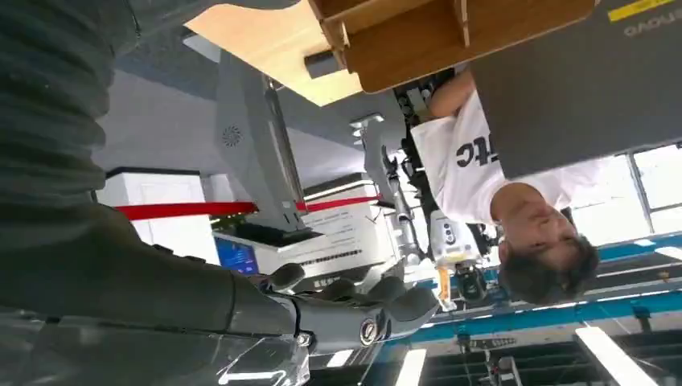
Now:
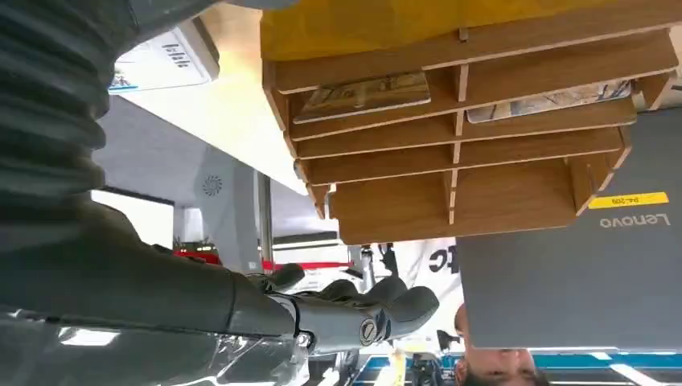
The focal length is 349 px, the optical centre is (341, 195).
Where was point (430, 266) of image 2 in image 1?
[458, 162]
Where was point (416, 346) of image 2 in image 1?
[456, 256]
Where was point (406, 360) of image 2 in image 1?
[449, 271]
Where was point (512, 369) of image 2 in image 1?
[553, 238]
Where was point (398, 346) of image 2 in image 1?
[439, 259]
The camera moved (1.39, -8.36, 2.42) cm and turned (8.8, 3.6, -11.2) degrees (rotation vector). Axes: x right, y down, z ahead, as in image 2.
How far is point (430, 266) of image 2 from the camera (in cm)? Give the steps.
In image 1: (458, 162)
Lens distortion: small
With the camera's turn undone = (458, 162) rotated by (-8.8, -3.6, 11.2) degrees = (433, 236)
Disparity in y = 236 - 266 = -30 px
Pixels from centre = 236 - 195 = 41 px
Depth = (focal length * move down - pixels from centre * move ahead) / disparity = (349 * (-8.36) - 41 * 2.42) / (-30) = (-2917.64 - 99.22) / (-30) = -3016.86 / (-30) = 100.6 cm
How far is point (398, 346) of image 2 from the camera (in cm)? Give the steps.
In image 1: (439, 259)
Lens distortion: small
With the camera's turn undone = (439, 259) rotated by (-8.8, -3.6, 11.2) degrees = (400, 331)
Disparity in y = 331 - 346 = -15 px
Pixels from centre = 331 - 195 = 136 px
Depth = (focal length * move down - pixels from centre * move ahead) / disparity = (349 * (-8.36) - 136 * 2.42) / (-15) = (-2917.64 - 329.12) / (-15) = -3246.76 / (-15) = 216.5 cm
